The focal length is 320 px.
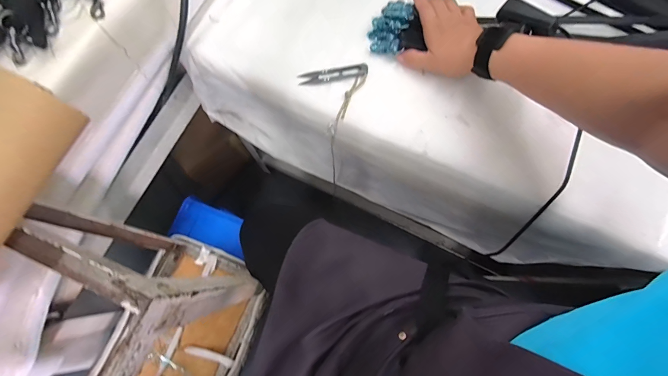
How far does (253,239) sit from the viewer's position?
0.724 metres

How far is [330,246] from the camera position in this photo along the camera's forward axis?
1.497 ft

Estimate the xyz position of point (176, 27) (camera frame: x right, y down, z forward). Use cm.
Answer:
(-22.5, -23.0, 45.2)

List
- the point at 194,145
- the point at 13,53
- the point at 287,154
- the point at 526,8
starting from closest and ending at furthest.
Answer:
the point at 13,53, the point at 526,8, the point at 287,154, the point at 194,145

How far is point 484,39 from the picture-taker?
1.288 feet

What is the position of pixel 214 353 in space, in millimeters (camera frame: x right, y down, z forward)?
(-239, 331, 632)

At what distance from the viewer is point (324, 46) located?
0.544 meters

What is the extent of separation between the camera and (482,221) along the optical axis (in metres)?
0.526

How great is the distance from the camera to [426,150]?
437 mm

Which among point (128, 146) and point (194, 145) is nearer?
point (128, 146)

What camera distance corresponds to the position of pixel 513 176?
42.4 centimetres

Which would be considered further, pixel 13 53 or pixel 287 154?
pixel 287 154

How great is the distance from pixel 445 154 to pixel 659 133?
20.8 cm

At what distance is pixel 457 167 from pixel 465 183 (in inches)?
1.20

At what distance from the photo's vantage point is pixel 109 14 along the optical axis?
37.3 cm

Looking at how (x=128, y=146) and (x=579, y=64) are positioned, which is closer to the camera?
(x=579, y=64)

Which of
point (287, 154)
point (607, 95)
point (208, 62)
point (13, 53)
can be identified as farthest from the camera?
point (287, 154)

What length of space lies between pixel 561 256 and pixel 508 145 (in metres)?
0.234

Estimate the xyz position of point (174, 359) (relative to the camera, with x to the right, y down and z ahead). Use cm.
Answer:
(-31.7, 34.2, 62.8)

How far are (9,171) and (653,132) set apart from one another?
1.599 ft

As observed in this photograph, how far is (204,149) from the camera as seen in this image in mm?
1058

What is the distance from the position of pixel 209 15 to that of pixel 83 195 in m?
0.339

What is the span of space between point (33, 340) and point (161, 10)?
1.625ft
